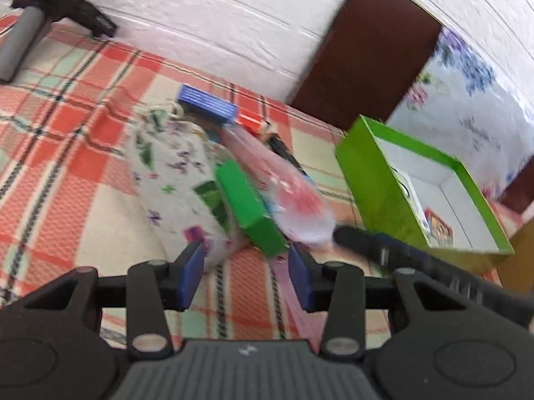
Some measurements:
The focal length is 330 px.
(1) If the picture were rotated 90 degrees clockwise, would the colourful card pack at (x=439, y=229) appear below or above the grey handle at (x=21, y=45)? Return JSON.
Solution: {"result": "below"}
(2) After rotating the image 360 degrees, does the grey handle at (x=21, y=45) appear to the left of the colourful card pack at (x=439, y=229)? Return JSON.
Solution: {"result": "yes"}
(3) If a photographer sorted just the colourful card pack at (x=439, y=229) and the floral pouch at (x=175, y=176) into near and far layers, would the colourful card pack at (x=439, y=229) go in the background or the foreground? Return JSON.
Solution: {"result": "the background"}
